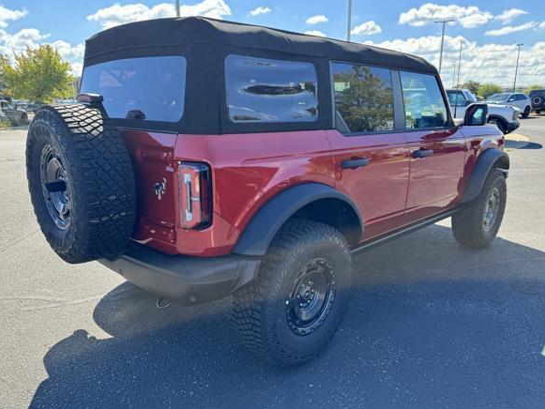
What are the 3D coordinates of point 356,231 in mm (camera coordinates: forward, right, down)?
(2940, 627, 199)

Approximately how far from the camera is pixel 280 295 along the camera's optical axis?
2.32 meters

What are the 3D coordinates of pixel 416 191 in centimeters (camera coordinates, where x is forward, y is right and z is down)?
(351, 128, -11)

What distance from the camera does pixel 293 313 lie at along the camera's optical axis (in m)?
2.60

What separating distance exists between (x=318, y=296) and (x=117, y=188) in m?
1.49

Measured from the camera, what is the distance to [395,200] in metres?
3.30

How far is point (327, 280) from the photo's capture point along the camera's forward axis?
2.73 m

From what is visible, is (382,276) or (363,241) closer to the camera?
(363,241)

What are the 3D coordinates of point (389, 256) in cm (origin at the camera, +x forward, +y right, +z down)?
(442, 131, 58)

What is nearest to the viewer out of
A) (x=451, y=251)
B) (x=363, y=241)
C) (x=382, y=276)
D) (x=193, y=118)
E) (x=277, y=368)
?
(x=193, y=118)

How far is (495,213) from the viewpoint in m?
4.75

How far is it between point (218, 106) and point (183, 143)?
0.88ft

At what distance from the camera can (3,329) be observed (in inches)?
116

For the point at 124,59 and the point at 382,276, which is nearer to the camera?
the point at 124,59

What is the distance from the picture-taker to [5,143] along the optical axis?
16.0 metres

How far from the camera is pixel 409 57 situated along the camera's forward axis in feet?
11.6

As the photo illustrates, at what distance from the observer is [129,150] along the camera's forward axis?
231 centimetres

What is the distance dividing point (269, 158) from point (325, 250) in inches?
28.6

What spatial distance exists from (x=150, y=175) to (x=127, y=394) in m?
1.30

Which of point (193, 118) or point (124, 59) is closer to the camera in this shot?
point (193, 118)

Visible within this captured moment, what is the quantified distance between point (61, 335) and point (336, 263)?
82.0 inches

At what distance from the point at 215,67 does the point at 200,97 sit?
18 cm

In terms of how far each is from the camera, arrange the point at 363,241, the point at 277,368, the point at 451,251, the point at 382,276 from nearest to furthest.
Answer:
the point at 277,368, the point at 363,241, the point at 382,276, the point at 451,251
